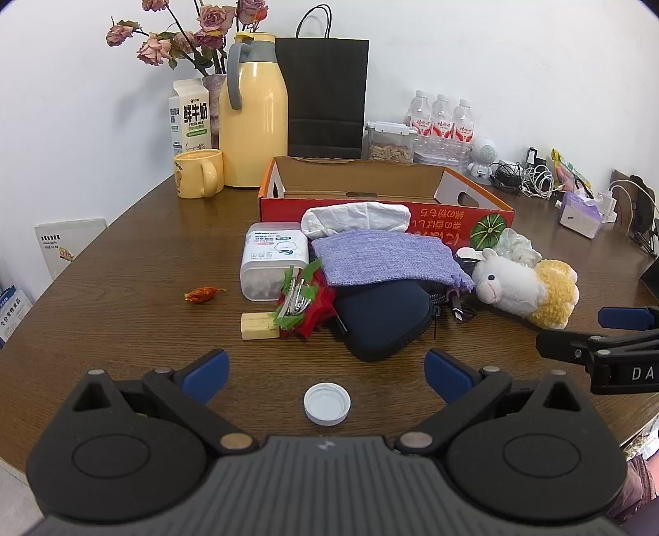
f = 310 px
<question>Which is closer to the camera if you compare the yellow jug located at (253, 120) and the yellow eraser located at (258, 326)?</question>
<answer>I'd say the yellow eraser.</answer>
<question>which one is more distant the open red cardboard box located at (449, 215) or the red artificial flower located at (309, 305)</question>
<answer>The open red cardboard box lies farther out.</answer>
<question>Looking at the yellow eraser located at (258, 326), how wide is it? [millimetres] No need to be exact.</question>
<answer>roughly 29 mm</answer>
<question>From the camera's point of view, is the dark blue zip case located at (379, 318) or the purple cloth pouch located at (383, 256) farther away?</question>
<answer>The purple cloth pouch is more distant.</answer>
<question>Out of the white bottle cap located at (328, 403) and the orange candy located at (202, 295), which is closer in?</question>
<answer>The white bottle cap, it seems.</answer>
